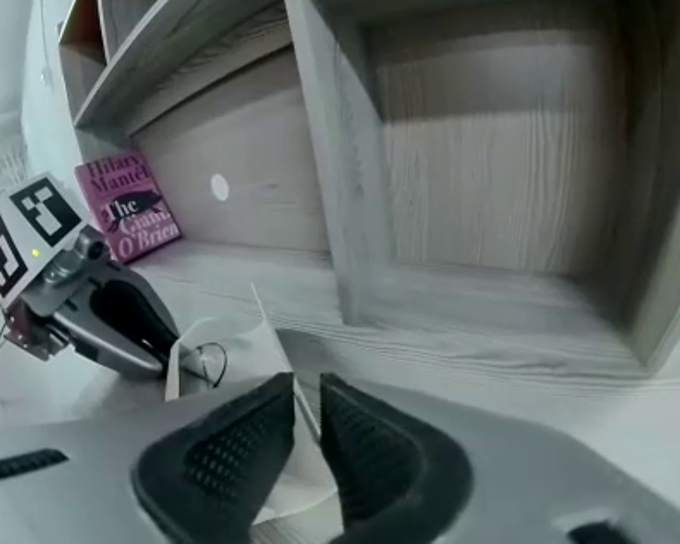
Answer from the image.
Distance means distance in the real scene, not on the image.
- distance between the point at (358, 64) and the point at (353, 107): 5.0 cm
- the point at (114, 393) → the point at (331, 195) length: 26.6 cm
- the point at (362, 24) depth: 19.1 cm
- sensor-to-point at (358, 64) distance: 19.3 cm
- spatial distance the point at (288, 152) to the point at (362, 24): 18.2 cm
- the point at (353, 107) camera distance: 19.1 cm
